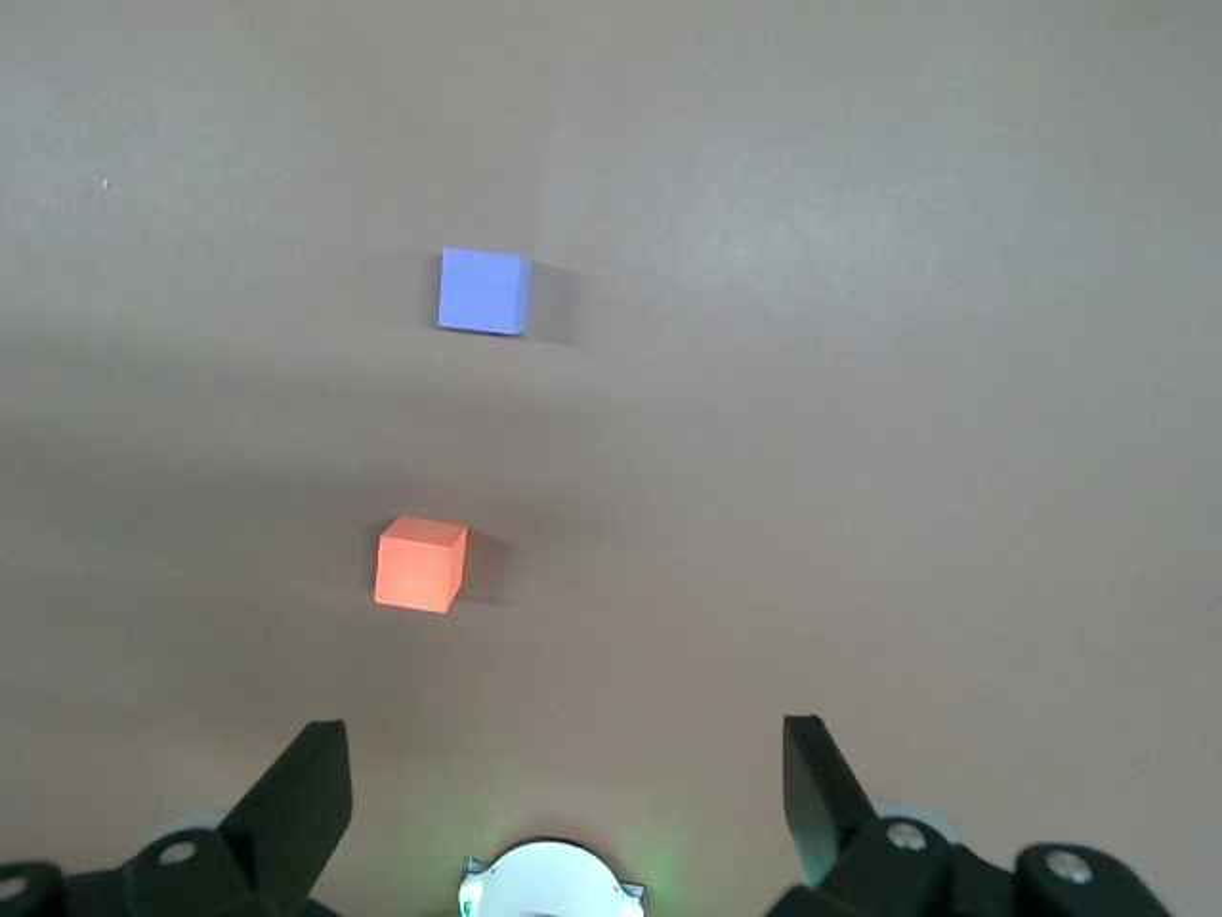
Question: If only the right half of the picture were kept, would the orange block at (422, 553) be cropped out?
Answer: Yes.

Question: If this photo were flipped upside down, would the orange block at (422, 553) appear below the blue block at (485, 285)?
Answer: No.

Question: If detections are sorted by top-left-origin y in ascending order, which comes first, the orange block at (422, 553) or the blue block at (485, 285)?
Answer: The blue block.

